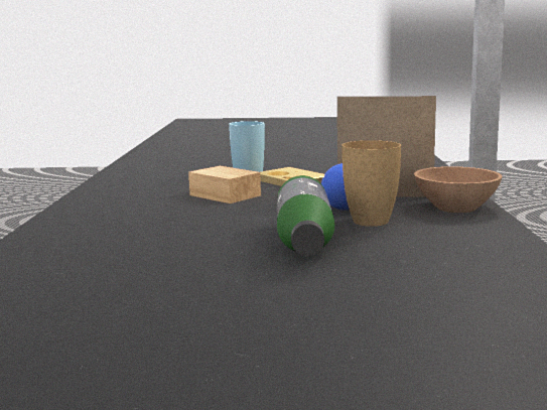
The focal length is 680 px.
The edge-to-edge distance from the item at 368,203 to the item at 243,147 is 26 cm.
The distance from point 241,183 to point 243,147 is 14 cm.
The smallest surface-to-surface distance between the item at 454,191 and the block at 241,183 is 21 cm.
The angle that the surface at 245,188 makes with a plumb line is 0 deg.
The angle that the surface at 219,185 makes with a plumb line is 0 deg.
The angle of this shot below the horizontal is 14 deg.
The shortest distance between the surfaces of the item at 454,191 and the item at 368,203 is 4 cm.
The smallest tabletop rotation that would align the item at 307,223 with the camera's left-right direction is 90 deg.
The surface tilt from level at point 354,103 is 90 deg.
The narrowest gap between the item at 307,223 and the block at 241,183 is 12 cm.
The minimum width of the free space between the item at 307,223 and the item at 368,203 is 2 cm.
